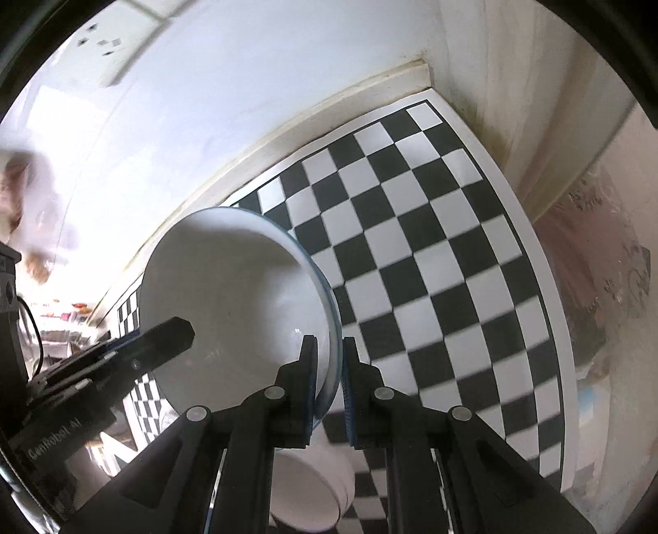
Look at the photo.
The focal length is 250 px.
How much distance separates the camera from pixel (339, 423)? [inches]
10.6 inches or so.
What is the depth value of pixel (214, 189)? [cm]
Roughly 35.3 centimeters from the viewpoint.
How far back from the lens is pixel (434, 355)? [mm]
Estimated at 241 millimeters.
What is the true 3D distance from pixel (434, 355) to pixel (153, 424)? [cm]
Just about 66.7 centimeters.
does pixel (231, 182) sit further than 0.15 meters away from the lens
yep
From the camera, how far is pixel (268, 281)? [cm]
Roughly 16.8 centimeters from the viewpoint.
